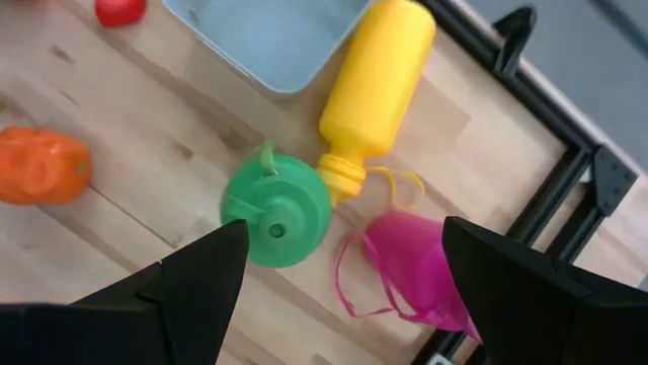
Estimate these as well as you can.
The green plastic bottle is positioned to the gripper's left.
Counting only the direction the gripper points, the green plastic bottle is ahead of the jaw tips by 0.049 meters.
